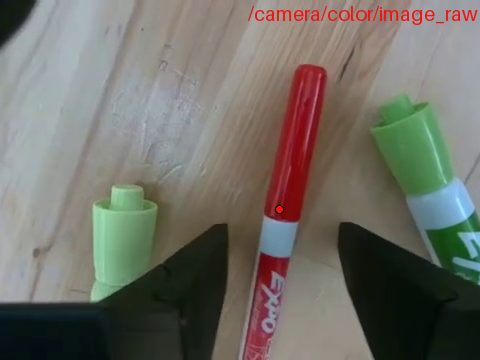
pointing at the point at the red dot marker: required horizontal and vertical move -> Left: 0.003 metres, up: 0.015 metres.
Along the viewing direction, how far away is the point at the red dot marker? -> Roughly 0.097 metres.
